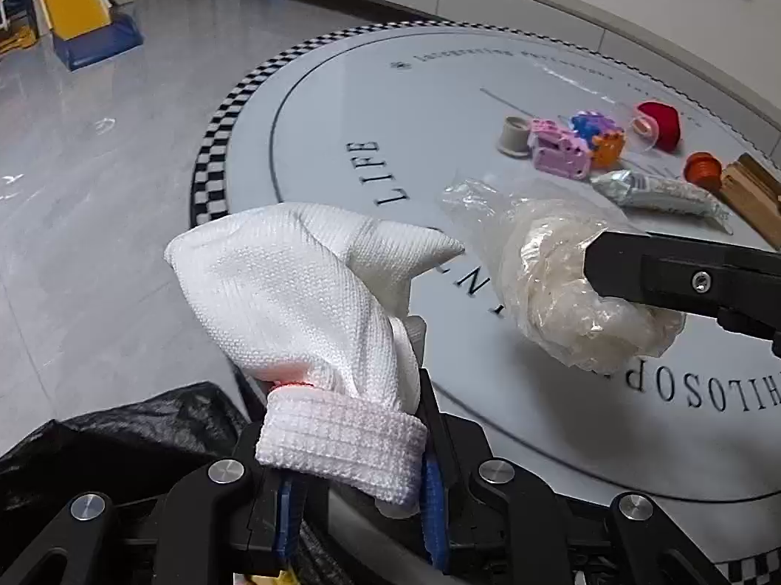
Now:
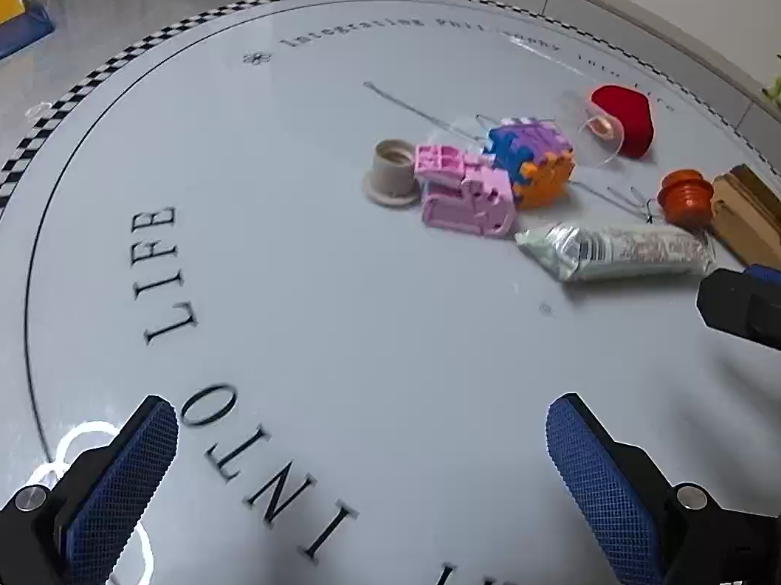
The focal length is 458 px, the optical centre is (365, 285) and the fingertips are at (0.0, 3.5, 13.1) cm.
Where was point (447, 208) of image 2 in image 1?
[550, 157]
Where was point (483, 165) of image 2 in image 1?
[571, 133]
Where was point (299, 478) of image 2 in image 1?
[484, 276]
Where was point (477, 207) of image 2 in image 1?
[568, 157]
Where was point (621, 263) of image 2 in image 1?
[656, 194]
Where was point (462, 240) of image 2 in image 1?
[559, 179]
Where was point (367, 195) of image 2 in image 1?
[499, 149]
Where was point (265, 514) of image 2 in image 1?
[468, 291]
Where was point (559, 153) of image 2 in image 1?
[615, 131]
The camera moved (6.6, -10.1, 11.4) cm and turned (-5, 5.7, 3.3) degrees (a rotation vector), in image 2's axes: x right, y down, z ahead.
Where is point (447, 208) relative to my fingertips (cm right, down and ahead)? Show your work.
Match in image 1: (550, 157)
Lens distortion: too large to triangulate
Depth ≈ 22.5 cm
Right of the camera = (x - centre x) × depth / focal length = (447 - 365) × 22.5 / 458 = 4.0 cm
Down from the camera = (y - centre y) × depth / focal length = (208 - 285) × 22.5 / 458 = -3.8 cm
Offset = (right, down, depth) - fingertips = (4.0, -3.8, 22.5) - (0.0, 3.5, 13.1) = (4.0, -7.3, 9.4) cm
Would the fingertips close on that exact spot? no
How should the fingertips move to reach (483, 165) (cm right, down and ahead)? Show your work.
Match in image 1: (571, 133)
Lens distortion: too large to triangulate
Depth ≈ 22.7 cm
Right of the camera ≈ 6.1 cm
Down from the camera ≈ -6.2 cm
Offset = (right, down, depth) - fingertips = (6.1, -6.2, 22.7) - (0.0, 3.5, 13.1) = (6.1, -9.7, 9.6) cm
Would the fingertips close on that exact spot? no
